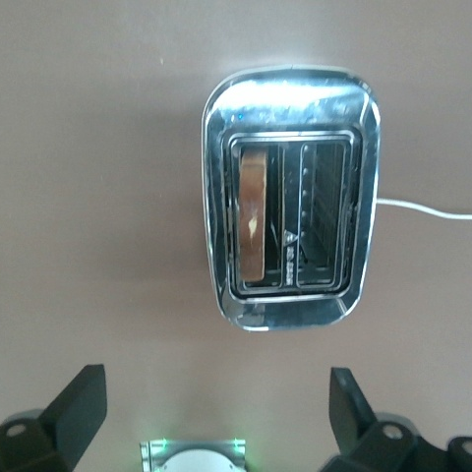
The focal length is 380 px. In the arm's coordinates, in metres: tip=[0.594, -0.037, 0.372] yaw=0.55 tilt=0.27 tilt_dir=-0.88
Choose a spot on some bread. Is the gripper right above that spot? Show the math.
Bread: pixel (251, 215)
Where the gripper would land: (224, 223)
Gap right in the picture ≈ 0.024 m
Gap up in the picture ≈ 0.007 m
Picture right, in the arm's axes = (cos(yaw), sin(yaw)) = (cos(0.55), sin(0.55)) = (0.853, 0.523)
Picture up, in the arm's axes = (-sin(yaw), cos(yaw)) = (-0.523, 0.853)
Move = gap right * picture right + gap up * picture up = 0.024 * (0.853, 0.523) + 0.007 * (-0.523, 0.853) = (0.017, 0.019) m
New position = tip + move = (0.594, -0.037) + (0.017, 0.019) = (0.611, -0.018) m
Distance to move = sqrt(0.017^2 + 0.019^2) = 0.025 m
Lined up (within 0.02 m)? 0.025 >= 0.02, so no
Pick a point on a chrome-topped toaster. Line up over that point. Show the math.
Chrome-topped toaster: pixel (290, 97)
Where the gripper would land: (224, 223)
Gap right in the picture ≈ 0.056 m
Gap up in the picture ≈ 0.106 m
Picture right, in the arm's axes = (cos(yaw), sin(yaw)) = (cos(0.55), sin(0.55)) = (0.853, 0.523)
Picture up, in the arm's axes = (-sin(yaw), cos(yaw)) = (-0.523, 0.853)
Move = gap right * picture right + gap up * picture up = 0.056 * (0.853, 0.523) + 0.106 * (-0.523, 0.853) = (-0.008, 0.120) m
New position = tip + move = (0.594, -0.037) + (-0.008, 0.120) = (0.586, 0.083) m
Distance to move = sqrt((-0.008)^2 + 0.120^2) = 0.120 m
Already lined up (within 0.02 m)? 0.120 >= 0.02, so no
